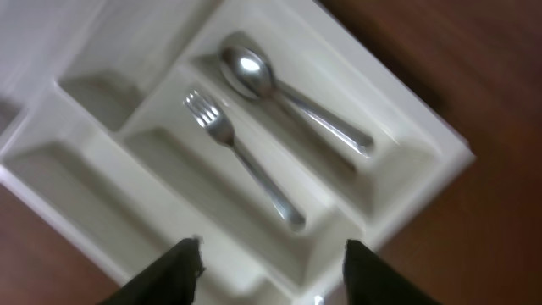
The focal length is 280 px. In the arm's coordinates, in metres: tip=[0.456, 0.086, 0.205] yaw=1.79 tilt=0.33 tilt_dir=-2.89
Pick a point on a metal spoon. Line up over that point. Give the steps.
Metal spoon: pixel (246, 64)
Where the gripper would land: (271, 164)
Gap right in the image ≈ -0.026 m
Gap up in the image ≈ 0.104 m
Image right, in the arm's axes = (cos(yaw), sin(yaw)) = (cos(1.79), sin(1.79)) = (-0.217, 0.976)
Image up, in the arm's axes = (-sin(yaw), cos(yaw)) = (-0.976, -0.217)
Move = gap right × image right + gap up × image up = -0.026 × (-0.217, 0.976) + 0.104 × (-0.976, -0.217) = (-0.096, -0.048) m
Target = tip + move = (0.456, 0.086) + (-0.096, -0.048) = (0.360, 0.038) m
Distance to move = √((-0.096)² + (-0.048)²) = 0.107 m
Already lined up (within 0.02 m)? 0.107 ≥ 0.02, so no
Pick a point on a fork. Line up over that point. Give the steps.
Fork: pixel (209, 115)
Where the gripper would land: (271, 164)
Gap right in the image ≈ -0.067 m
Gap up in the image ≈ 0.054 m
Image right, in the arm's axes = (cos(yaw), sin(yaw)) = (cos(1.79), sin(1.79)) = (-0.217, 0.976)
Image up, in the arm's axes = (-sin(yaw), cos(yaw)) = (-0.976, -0.217)
Move = gap right × image right + gap up × image up = -0.067 × (-0.217, 0.976) + 0.054 × (-0.976, -0.217) = (-0.038, -0.077) m
Target = tip + move = (0.456, 0.086) + (-0.038, -0.077) = (0.418, 0.009) m
Distance to move = √((-0.038)² + (-0.077)²) = 0.086 m
Already lined up (within 0.02 m)? 0.086 ≥ 0.02, so no
